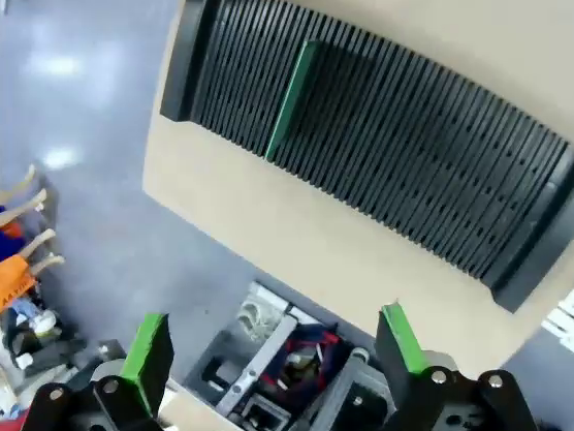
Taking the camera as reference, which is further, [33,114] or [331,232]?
[33,114]

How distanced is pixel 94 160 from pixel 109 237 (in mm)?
498

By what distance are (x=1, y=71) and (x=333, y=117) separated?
311.5cm

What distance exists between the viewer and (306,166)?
1.370 feet

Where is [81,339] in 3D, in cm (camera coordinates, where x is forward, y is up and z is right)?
(292.7, -113.6, -186.8)

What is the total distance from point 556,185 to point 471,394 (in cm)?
30.3

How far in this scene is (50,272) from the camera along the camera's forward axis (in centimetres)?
283.4

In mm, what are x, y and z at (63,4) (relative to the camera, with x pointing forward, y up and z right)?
(1669, 1239, -1303)

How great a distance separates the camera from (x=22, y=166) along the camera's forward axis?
8.039ft

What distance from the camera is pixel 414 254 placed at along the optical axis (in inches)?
15.83

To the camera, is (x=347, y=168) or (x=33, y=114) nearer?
(x=347, y=168)

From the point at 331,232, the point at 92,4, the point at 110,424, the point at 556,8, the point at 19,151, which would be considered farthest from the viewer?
the point at 19,151

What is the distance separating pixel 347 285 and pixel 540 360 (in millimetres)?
1340

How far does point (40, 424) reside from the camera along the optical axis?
71mm

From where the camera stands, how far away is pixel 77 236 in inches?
93.36

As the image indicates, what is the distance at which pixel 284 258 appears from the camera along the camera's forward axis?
1.612ft

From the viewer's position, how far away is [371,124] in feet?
1.198

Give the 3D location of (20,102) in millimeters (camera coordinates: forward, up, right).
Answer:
(2175, 830, -1961)

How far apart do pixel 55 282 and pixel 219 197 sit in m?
3.115

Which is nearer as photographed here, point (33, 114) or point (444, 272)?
point (444, 272)

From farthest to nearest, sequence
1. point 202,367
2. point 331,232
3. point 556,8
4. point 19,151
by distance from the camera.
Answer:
1. point 19,151
2. point 202,367
3. point 331,232
4. point 556,8

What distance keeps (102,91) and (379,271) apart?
187.0 centimetres

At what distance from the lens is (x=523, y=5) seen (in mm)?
269
